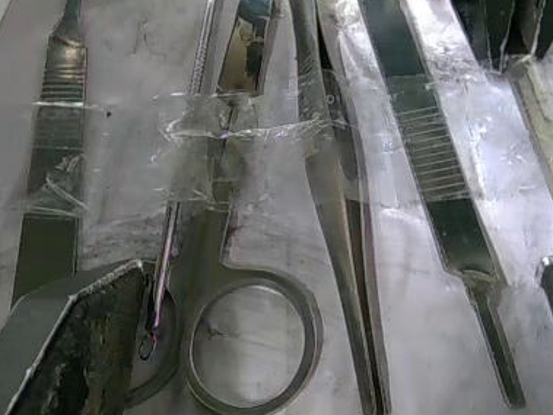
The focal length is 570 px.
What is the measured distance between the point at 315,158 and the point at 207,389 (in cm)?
5.0

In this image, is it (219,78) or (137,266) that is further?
(219,78)

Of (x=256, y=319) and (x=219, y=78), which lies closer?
(x=256, y=319)

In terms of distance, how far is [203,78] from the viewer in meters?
0.133

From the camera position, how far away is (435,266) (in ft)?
0.320

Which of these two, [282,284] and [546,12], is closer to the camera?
[282,284]

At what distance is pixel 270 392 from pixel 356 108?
0.062m

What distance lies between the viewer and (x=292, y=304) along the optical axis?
0.097m

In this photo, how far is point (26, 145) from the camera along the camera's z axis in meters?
0.123

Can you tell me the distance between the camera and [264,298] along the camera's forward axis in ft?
0.325

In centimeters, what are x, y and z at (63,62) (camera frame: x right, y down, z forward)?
(-5.1, -3.5, 13.8)

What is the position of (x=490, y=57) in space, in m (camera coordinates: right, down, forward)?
(0.047, -0.033, 0.126)

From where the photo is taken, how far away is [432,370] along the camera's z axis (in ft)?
0.285

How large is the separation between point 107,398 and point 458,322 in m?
0.056

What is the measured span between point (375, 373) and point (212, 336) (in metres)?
0.027

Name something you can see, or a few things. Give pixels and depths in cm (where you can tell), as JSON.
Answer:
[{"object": "slender metal instruments", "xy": [317, 203], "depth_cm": 10.9}, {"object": "ring-handled scissors", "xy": [234, 273]}]

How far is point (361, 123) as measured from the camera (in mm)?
119

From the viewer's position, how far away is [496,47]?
12.6 cm
